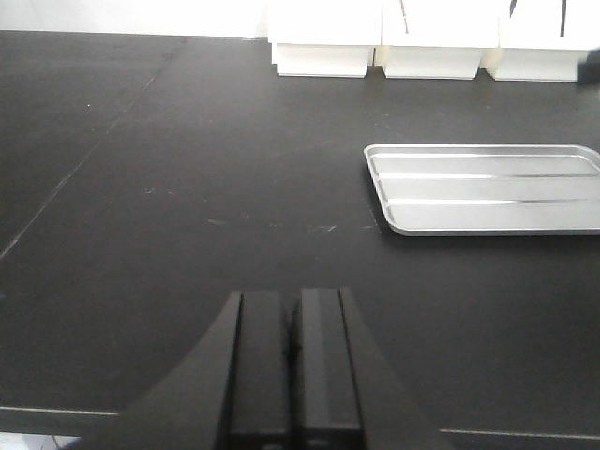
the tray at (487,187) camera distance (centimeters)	42.0
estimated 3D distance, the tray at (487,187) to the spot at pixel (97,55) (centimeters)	61.3
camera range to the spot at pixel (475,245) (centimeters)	35.7
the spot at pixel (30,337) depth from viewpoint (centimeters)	27.3
